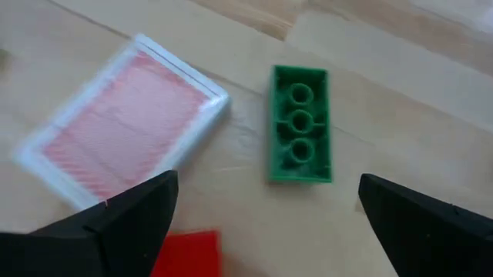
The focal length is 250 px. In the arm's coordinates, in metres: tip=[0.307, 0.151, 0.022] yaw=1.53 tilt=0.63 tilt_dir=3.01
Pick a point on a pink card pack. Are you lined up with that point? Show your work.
Pink card pack: at (122, 142)
Spot straight below the gripper: (261, 188)
Error right in the picture ≈ -0.073 m
Error up in the picture ≈ 0.020 m
Picture right, in the arm's axes = (cos(yaw), sin(yaw)) = (cos(1.53), sin(1.53)) = (0.041, 0.999)
Picture up, in the arm's axes = (-sin(yaw), cos(yaw)) = (-0.999, 0.041)
Move = error right · picture right + error up · picture up = -0.073 · (0.041, 0.999) + 0.020 · (-0.999, 0.041) = (-0.023, -0.072) m
Target = tip + move = (0.307, 0.151) + (-0.023, -0.072) = (0.284, 0.079) m
Length of the move = √((-0.023)² + (-0.072)²) = 0.076 m
Lined up (within 0.02 m)? 0.076 ≥ 0.02, so no
